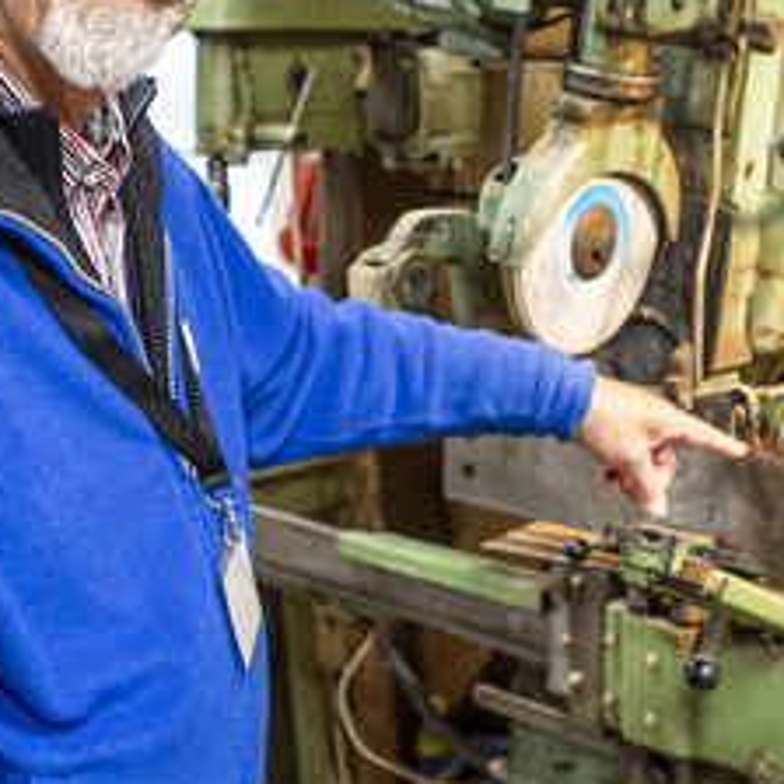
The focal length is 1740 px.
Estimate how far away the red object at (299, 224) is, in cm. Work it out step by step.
Endpoints: (307, 154), (304, 280)
Physical size ≈ 18.2 cm
Size in pixels = √((307 - 304)² + (280 - 154)²) = 126 px
Depth = focal length × physical size / size in pixels = 1740 × 18.2 / 126 = 251.3 cm
